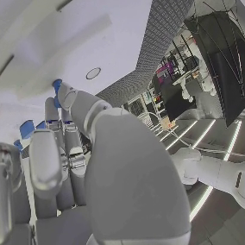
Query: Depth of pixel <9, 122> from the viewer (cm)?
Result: I'd say 10.8 centimetres.
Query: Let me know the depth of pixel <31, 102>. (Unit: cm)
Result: Estimated at 11.3 centimetres.
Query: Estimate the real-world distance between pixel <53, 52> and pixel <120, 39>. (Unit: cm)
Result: About 7.9 centimetres apart.
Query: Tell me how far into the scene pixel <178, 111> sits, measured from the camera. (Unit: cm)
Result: Estimated at 279.7 centimetres.
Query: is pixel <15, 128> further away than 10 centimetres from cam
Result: yes
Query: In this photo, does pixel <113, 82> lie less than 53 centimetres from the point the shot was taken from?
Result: yes
